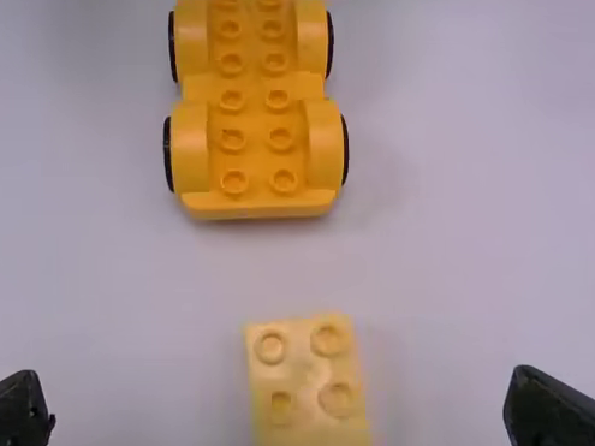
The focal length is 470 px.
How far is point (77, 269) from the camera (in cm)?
16.1
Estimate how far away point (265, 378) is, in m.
0.131
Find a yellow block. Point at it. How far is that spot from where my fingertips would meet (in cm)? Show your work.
Where the fingertips would meet: at (276, 396), depth ~ 9.5 cm
Yellow block: at (310, 411), depth ~ 12.9 cm
Ahead = object depth - fingertip depth = 12.9 - 9.5 = 3.4 cm
Right of the fingertips ~ 1.0 cm
Down from the fingertips ~ 1.7 cm
Straight-line distance = sqrt(ahead**2 + right**2 + down**2) = sqrt(3.4**2 + 1.0**2 + 1.7**2) = 3.9 cm
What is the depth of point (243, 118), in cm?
16.3
